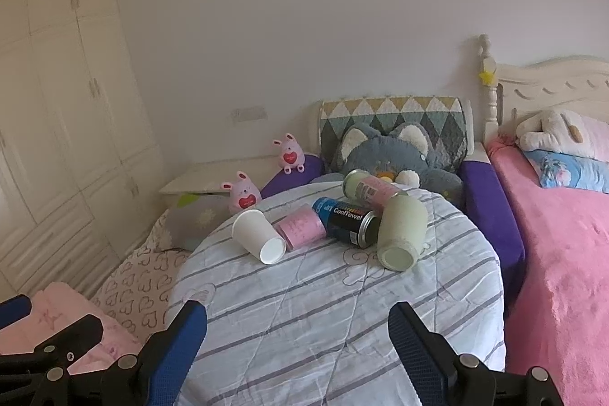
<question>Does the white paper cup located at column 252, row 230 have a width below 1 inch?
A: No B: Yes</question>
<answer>A: No</answer>
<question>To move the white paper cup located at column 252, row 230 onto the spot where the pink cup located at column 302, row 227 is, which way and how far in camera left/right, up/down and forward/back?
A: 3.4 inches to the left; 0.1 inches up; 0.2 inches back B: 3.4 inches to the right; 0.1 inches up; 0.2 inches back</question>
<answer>B: 3.4 inches to the right; 0.1 inches up; 0.2 inches back</answer>
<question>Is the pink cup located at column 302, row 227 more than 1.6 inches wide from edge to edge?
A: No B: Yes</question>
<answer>B: Yes</answer>
